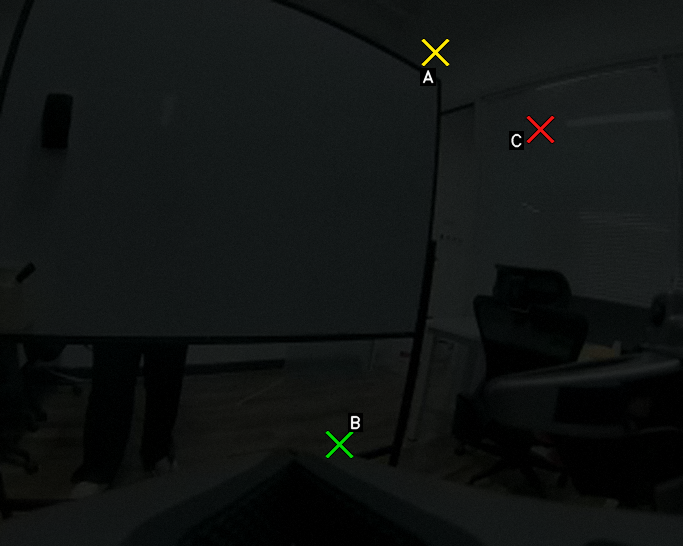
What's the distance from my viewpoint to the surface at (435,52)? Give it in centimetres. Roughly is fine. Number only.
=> 281
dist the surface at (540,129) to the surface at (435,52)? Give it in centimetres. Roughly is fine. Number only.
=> 137
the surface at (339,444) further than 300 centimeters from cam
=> No
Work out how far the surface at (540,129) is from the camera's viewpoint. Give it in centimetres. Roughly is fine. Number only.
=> 212
